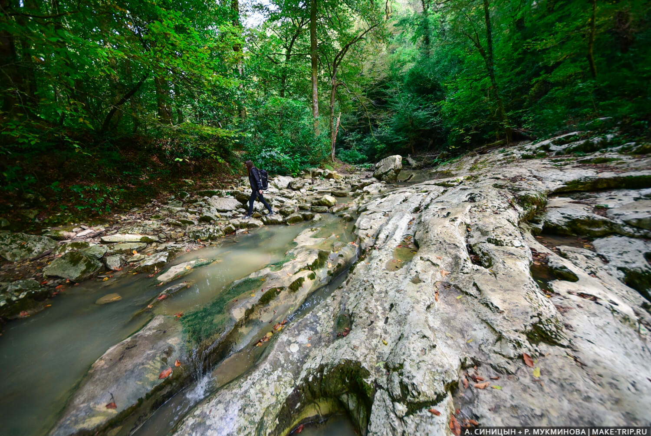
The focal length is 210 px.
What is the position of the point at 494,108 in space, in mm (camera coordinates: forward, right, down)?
(8977, 7234, -4650)

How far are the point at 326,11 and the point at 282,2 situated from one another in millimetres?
2537

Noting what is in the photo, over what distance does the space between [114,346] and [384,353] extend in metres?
2.67

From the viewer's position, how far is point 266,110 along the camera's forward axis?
32.6ft

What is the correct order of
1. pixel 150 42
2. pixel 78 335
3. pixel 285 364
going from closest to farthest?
pixel 285 364 < pixel 78 335 < pixel 150 42

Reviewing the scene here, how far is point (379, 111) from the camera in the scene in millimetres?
15234

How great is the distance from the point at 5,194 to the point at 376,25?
1606cm

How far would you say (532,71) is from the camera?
27.8 feet

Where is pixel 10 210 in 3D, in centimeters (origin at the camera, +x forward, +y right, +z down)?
(423, -633, -15)

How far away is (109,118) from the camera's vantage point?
648 cm

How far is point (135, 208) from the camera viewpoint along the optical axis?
18.7ft

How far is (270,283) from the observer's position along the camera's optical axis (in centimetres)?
310

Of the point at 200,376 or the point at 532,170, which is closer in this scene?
the point at 200,376

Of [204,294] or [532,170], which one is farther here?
[532,170]

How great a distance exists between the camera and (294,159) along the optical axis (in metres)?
11.0

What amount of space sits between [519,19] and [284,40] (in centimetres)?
1249

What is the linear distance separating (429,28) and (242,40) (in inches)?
577

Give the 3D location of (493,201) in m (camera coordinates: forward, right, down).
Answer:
(3.69, 2.95, -0.29)

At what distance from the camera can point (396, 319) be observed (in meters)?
2.04

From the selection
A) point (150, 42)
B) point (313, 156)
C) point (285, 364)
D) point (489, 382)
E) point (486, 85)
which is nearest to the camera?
point (489, 382)

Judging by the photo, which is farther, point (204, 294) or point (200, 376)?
point (204, 294)

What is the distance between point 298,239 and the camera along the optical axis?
4.96 metres

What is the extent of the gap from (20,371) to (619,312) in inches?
210
